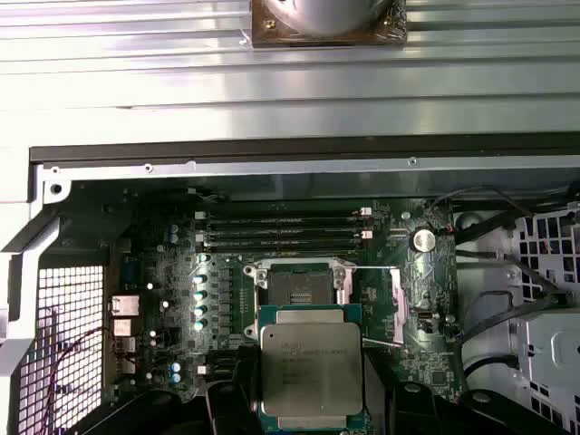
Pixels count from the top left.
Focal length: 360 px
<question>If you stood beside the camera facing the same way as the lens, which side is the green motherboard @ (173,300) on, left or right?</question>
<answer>Left</answer>
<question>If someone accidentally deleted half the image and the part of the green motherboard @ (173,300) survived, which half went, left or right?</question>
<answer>Right</answer>
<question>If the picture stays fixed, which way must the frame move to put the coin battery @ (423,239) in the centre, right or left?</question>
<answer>Right</answer>
